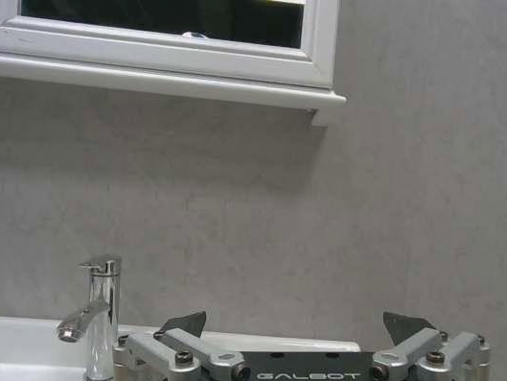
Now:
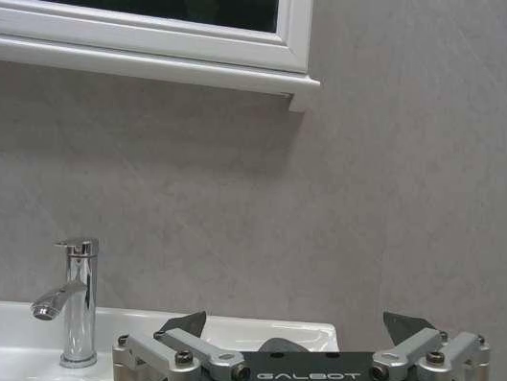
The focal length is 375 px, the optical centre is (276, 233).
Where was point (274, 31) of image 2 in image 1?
[298, 46]
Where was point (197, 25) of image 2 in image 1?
[221, 42]
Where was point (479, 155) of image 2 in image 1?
out of view
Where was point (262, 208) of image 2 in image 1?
[284, 224]
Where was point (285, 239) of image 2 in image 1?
[307, 255]
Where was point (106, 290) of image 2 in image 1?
[128, 308]
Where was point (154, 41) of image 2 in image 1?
[178, 59]
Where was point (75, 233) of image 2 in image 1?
[97, 251]
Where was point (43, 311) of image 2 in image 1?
[68, 333]
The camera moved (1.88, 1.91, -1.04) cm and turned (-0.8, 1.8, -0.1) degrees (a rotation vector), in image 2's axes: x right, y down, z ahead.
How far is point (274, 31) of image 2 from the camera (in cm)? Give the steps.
Match in image 1: (298, 46)
Lens distortion: small
Corrected for the turn = (298, 46) rotated by (0.8, -1.8, 0.1) degrees = (287, 40)
Disparity in x = 287 − 274 = 13 px
Pixels from centre = 287 − 276 = 11 px
Depth = (focal length × move right − pixels from centre × move ahead) / disparity = (375 × 1.88 − 11 × (-1.04)) / 13 = (705 − (-11.44)) / 13 = 716.44 / 13 = 55.1 cm
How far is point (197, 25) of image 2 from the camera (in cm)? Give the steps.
Match in image 1: (221, 42)
Lens distortion: small
Corrected for the turn = (221, 42) rotated by (0.8, -1.8, 0.1) degrees = (209, 34)
Disparity in x = 209 − 197 = 12 px
Pixels from centre = 209 − 276 = -67 px
Depth = (focal length × move right − pixels from centre × move ahead) / disparity = (375 × 1.88 − (-67) × (-1.04)) / 12 = (705 − 69.68) / 12 = 635.32 / 12 = 52.9 cm
